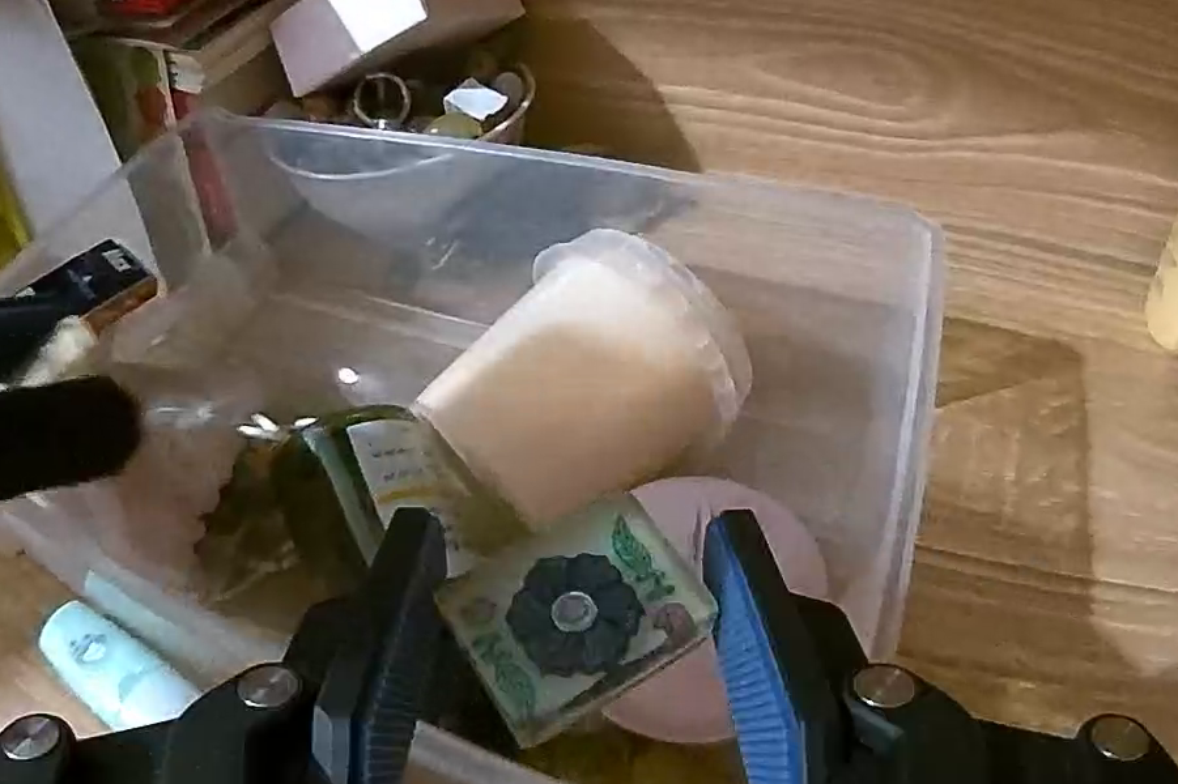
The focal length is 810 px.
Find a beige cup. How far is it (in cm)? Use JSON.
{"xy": [613, 366], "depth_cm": 18.7}
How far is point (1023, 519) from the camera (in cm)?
20.7
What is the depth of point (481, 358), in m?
0.194
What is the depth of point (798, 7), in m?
0.277
